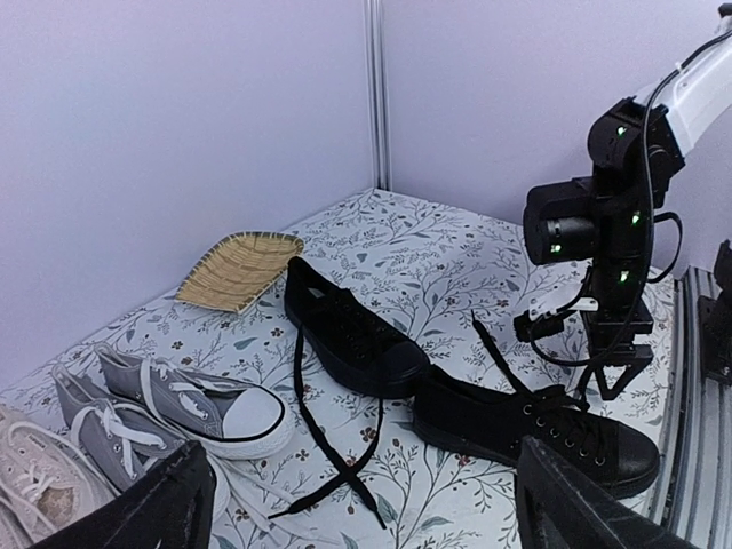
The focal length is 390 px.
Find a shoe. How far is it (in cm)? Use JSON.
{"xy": [364, 353], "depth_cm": 40.6}
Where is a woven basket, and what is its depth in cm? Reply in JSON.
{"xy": [245, 263], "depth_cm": 64.5}
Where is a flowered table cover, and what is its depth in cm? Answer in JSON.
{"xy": [423, 262], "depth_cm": 63.1}
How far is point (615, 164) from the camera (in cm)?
26.2
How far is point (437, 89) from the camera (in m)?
0.766
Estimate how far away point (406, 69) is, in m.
0.788
